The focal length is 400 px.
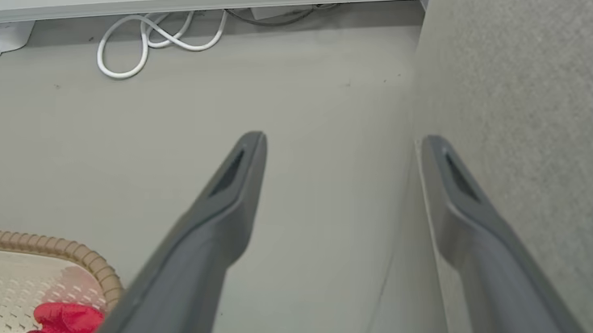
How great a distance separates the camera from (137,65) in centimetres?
62.1

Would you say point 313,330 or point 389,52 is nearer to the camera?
point 313,330

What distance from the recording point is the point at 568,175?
11.6 centimetres

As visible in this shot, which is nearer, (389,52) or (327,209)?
(327,209)

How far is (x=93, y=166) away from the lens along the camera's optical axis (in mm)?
516

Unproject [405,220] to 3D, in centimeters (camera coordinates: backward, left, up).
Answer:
(-42.2, -11.7, -5.8)

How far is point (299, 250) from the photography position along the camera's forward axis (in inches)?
16.58

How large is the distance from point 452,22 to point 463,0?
0.018 meters

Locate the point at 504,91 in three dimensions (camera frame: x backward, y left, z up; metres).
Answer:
(-0.156, -0.088, 0.031)

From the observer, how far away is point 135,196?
48.5 cm

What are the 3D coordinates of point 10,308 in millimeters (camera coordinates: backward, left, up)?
(-349, 227, -112)

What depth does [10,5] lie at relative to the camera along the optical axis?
1.964 feet

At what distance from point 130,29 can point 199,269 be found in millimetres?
705

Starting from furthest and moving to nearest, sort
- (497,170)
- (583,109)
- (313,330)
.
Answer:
1. (313,330)
2. (497,170)
3. (583,109)

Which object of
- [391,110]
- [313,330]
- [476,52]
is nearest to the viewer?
[476,52]

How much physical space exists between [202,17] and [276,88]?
229 mm

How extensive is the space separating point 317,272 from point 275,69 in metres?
0.315

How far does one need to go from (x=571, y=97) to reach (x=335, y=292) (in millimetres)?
313

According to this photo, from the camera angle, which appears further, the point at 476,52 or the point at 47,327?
the point at 47,327

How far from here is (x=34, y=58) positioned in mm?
661

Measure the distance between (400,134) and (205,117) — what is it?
10.27 inches

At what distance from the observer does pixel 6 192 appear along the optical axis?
507 millimetres

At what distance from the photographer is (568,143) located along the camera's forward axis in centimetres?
11.7
